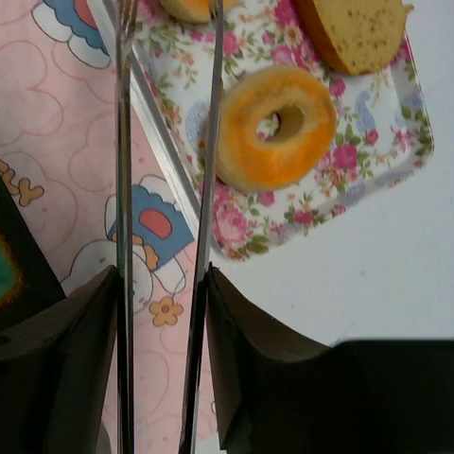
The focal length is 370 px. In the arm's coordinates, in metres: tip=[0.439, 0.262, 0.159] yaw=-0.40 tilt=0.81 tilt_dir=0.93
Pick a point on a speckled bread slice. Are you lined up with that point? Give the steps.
Speckled bread slice: at (355, 35)
Going straight down, the gripper lands at: (126, 235)
Error right in the image ≈ 0.165 m
Error up in the image ≈ 0.150 m
Image right, in the arm's axes = (cos(yaw), sin(yaw)) = (cos(-0.40), sin(-0.40)) = (0.921, -0.389)
Image up, in the arm's axes = (-sin(yaw), cos(yaw)) = (0.389, 0.921)
Move = error right * image right + error up * image up = 0.165 * (0.921, -0.389) + 0.150 * (0.389, 0.921) = (0.210, 0.074) m
Goal = tip + move = (0.439, 0.262) + (0.210, 0.074) = (0.649, 0.336) m
Distance to move = sqrt(0.210^2 + 0.074^2) = 0.223 m
Lined up (within 0.02 m)? 0.223 >= 0.02, so no
